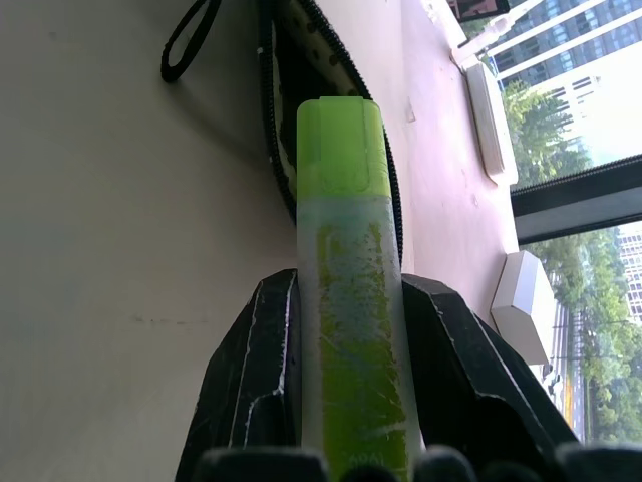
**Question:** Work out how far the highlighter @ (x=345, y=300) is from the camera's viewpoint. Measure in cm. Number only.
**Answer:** 8.4

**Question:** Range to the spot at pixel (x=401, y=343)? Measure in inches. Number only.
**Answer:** 3.2

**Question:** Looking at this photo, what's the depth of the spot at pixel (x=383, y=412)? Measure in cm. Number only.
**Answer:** 7.5

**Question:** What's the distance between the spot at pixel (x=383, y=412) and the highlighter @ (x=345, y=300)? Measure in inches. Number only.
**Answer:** 0.9

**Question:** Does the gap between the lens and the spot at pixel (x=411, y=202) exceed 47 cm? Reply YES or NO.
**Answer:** NO

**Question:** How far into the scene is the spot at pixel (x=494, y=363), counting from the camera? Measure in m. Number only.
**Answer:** 0.062

